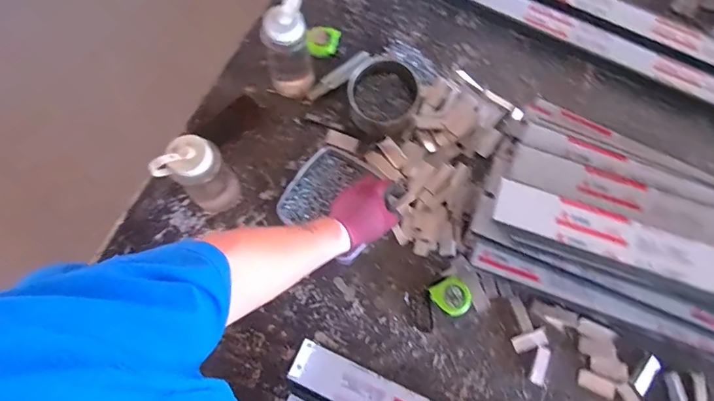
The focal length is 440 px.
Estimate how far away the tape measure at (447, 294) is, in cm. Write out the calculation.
Endpoints: (437, 281), (467, 311)
Actual size ≈ 8.0 cm
Size in pixels = √((467 − 437)² + (311 − 281)²) = 42 px
Distance = focal length × actual size / size in pixels = 440 × 8.0 / 42 = 83.8 cm
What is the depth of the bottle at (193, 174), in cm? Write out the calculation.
Endpoints: (165, 148), (241, 198)
Actual size ≈ 16.6 cm
Size in pixels = √((241 − 165)² + (198 − 148)²) = 91 px
Distance = focal length × actual size / size in pixels = 440 × 16.6 / 91 = 80.3 cm
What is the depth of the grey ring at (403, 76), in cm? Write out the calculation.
Endpoints: (380, 55), (380, 136)
Actual size ≈ 17.5 cm
Size in pixels = 136 − 55 = 81 px
Distance = focal length × actual size / size in pixels = 440 × 17.5 / 81 = 95.1 cm
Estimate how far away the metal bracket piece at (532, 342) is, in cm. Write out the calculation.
Endpoints: (513, 346), (546, 335)
Actual size ≈ 6.6 cm
Size in pixels = √((546 − 513)² + (346 − 335)²) = 35 px
Distance = focal length × actual size / size in pixels = 440 × 6.6 / 35 = 83.0 cm
